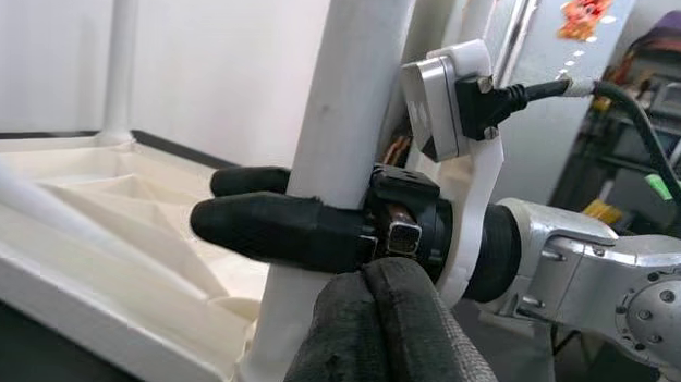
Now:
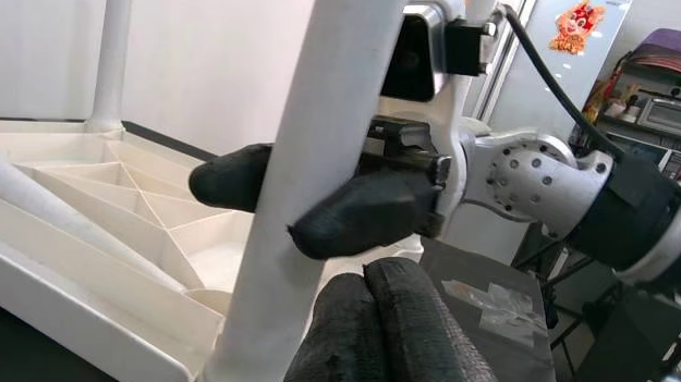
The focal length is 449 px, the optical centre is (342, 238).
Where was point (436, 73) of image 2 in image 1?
moved
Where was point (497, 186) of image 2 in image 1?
moved
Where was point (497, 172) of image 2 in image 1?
moved
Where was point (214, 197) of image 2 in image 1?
moved
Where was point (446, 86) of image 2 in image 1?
moved
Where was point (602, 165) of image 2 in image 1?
moved
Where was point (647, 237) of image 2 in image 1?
moved
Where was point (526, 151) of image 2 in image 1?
moved
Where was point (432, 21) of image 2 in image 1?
moved
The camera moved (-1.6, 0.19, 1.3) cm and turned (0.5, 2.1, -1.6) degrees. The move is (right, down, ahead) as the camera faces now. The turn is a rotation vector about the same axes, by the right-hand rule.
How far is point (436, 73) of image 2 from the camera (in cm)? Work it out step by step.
In image 1: it moved, so can't triangulate
Depth ≈ 17.6 cm
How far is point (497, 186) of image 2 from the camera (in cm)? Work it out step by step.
In image 1: it moved, so can't triangulate
Depth ≈ 26.1 cm
